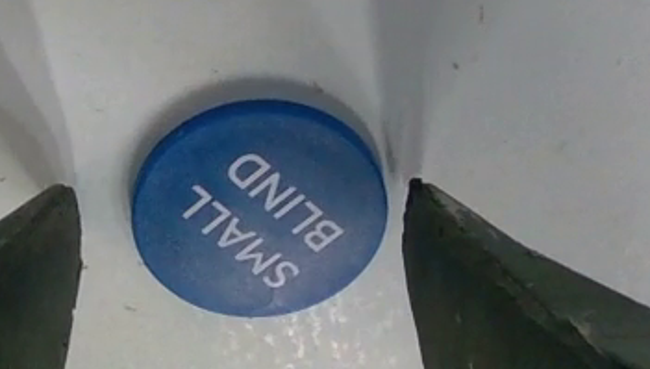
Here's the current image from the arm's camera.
excess range of pixel <621, 249> relative to pixel <484, 258>: 66 mm
pixel <463, 293> compared to pixel <117, 310>, nearer: pixel <463, 293>
pixel <563, 36> camera depth: 143 mm
estimated depth of pixel <502, 151>: 155 mm
